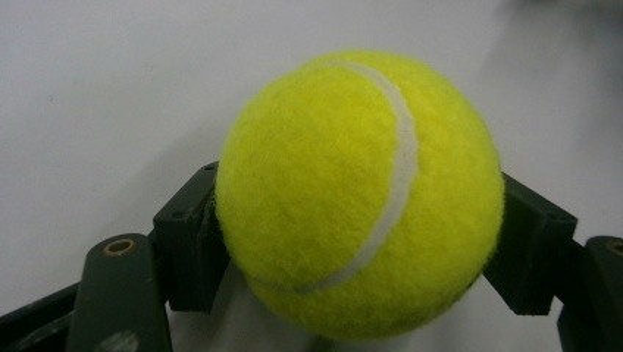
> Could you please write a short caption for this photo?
Tennis ball between gripper fingers
> i need the depth for the fuzzy round tennis ball located at 360,195
(in cm)
Approx. 4.3 centimeters.
> please estimate depth for point 566,232
(in cm)
Approx. 6.9 centimeters.
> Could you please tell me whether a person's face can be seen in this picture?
No, no face is visible.
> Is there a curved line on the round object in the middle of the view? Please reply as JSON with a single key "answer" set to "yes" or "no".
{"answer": "yes"}
> For this photo, is point 227,96 or point 244,182 closer to the camera?
Point 244,182.
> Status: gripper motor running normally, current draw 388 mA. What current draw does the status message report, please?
388 mA
> Please report the distance between the lens and point 532,324. (in cm)
Approx. 11.1 centimeters.
